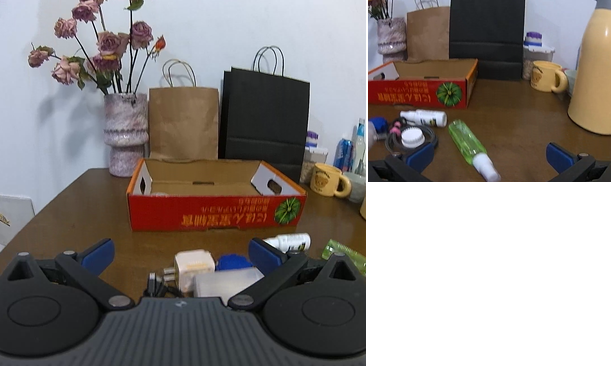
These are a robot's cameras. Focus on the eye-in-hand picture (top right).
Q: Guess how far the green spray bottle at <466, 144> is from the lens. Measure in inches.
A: 9.5in
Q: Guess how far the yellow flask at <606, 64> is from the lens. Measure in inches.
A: 10.2in
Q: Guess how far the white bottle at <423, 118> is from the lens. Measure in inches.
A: 12.1in
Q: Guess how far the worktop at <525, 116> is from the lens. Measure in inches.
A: 14.7in
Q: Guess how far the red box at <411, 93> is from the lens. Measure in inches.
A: 14.7in
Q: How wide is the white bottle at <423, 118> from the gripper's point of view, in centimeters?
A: 3.0cm
